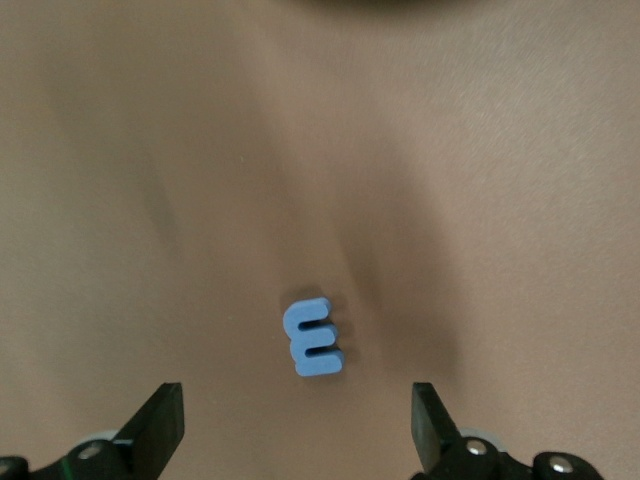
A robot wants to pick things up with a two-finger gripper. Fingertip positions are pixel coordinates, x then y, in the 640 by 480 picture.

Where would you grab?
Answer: [[271, 341], [359, 330]]

